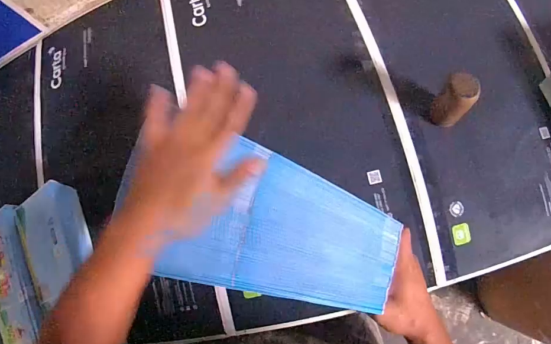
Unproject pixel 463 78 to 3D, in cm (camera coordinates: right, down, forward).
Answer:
(21.0, -10.7, 35.8)

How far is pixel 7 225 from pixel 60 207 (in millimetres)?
129

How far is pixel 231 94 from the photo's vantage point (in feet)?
1.067

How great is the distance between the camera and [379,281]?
0.330m

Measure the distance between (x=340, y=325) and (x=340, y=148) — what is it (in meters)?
0.249

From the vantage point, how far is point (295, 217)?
13.90 inches

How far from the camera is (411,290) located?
13.78 inches

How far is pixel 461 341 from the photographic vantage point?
107.4 centimetres

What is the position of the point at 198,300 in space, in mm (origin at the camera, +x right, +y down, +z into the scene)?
(-101, 171, 458)

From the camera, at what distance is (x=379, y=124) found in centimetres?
47.1

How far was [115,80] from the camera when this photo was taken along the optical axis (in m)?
0.541

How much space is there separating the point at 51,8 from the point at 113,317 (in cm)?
59.9

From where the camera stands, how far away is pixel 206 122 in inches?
12.52

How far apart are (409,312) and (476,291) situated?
0.962 meters

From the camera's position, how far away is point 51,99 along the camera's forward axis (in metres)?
0.556

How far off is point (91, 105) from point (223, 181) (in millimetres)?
354

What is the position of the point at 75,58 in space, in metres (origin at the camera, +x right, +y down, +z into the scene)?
(-0.352, -0.215, 0.564)
